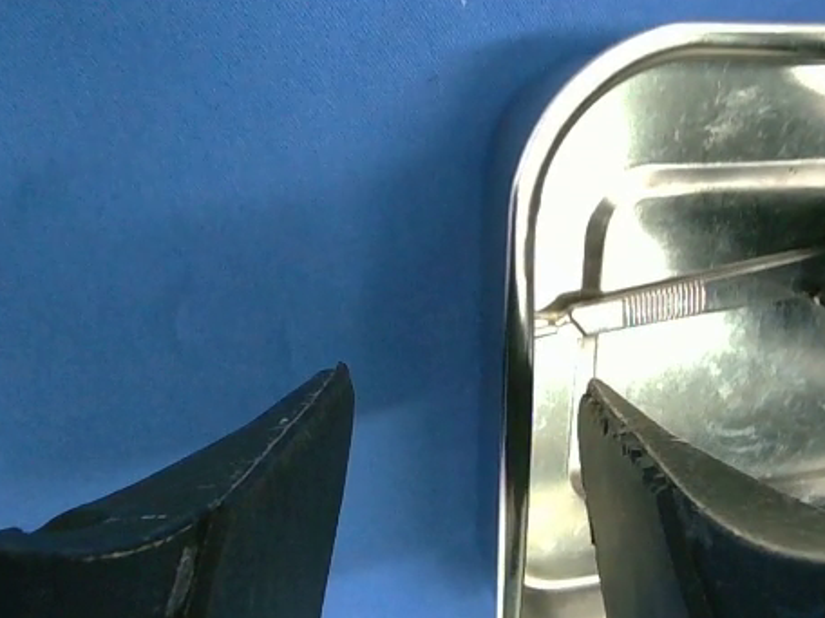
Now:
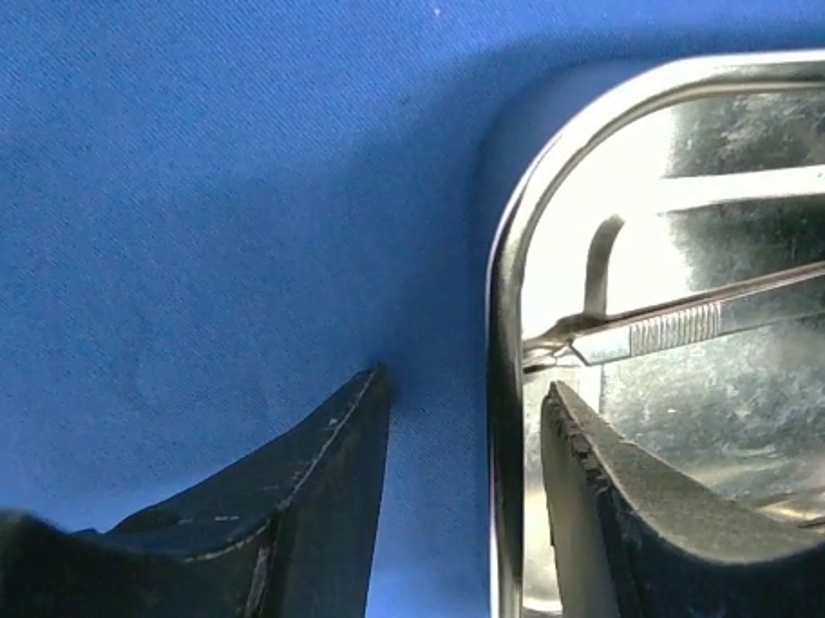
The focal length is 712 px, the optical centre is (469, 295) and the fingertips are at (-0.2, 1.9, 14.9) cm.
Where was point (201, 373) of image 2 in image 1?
[234, 323]
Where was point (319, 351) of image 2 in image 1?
[345, 308]
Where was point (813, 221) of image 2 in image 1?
[785, 211]
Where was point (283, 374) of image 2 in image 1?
[307, 330]
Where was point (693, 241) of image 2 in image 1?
[680, 222]
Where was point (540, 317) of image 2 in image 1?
[543, 292]
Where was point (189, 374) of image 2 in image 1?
[222, 326]
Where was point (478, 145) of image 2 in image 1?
[494, 123]
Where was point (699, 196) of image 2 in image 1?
[687, 179]
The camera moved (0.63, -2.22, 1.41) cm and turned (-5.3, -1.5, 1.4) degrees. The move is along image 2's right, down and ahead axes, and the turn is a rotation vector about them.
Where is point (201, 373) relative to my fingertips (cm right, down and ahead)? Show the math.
Same point in image 1: (234, 323)
Lens distortion: small
Without the rotation = (234, 323) rotated by (5.3, 1.5, -1.4) degrees = (254, 263)
Parallax in y = 263 - 373 = -110 px
Pixels from centre = 263 - 295 = -32 px
Depth = (focal length * move down - pixels from centre * move ahead) / parallax = (712 * (-2.22) - (-32) * 1.41) / (-110) = (-1580.64 - (-45.12)) / (-110) = -1535.52 / (-110) = 14.0 cm
Right of the camera = (x - centre x) * depth / focal length = (201 - 469) * 14.0 / 712 = -5.3 cm
Down from the camera = (y - centre y) * depth / focal length = (373 - 295) * 14.0 / 712 = 1.5 cm
From the fingertips = (right, down, depth) - fingertips = (-5.3, 1.5, 14.0) - (-0.2, 1.9, 14.9) = (-5.1, -0.4, -0.9) cm
Would the fingertips close on that exact spot? no
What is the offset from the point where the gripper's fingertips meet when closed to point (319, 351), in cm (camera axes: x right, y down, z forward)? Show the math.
Same point in image 1: (345, 308)
Lens distortion: small
Without the rotation = (345, 308) rotated by (5.3, 1.5, -1.4) degrees = (363, 245)
Parallax in y = 245 - 351 = -106 px
Pixels from centre = 245 - 295 = -50 px
Depth = (focal length * move down - pixels from centre * move ahead) / parallax = (712 * (-2.22) - (-50) * 1.41) / (-106) = (-1580.64 - (-70.5)) / (-106) = -1510.14 / (-106) = 14.2 cm
Right of the camera = (x - centre x) * depth / focal length = (319 - 469) * 14.2 / 712 = -3.0 cm
Down from the camera = (y - centre y) * depth / focal length = (351 - 295) * 14.2 / 712 = 1.1 cm
From the fingertips = (right, down, depth) - fingertips = (-3.0, 1.1, 14.2) - (-0.2, 1.9, 14.9) = (-2.8, -0.8, -0.7) cm
Would the fingertips close on that exact spot? maybe
